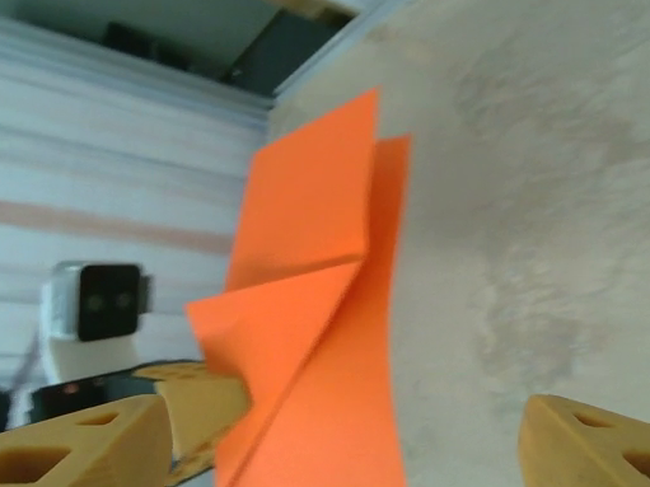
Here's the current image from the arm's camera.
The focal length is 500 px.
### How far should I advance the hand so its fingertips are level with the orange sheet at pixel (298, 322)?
11.0 centimetres

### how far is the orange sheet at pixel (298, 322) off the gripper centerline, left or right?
Left 2.1 centimetres

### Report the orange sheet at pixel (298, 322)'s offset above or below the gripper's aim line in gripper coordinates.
Down 5.9 centimetres

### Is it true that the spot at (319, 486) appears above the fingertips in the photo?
No

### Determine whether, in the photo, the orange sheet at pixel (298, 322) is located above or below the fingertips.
Above

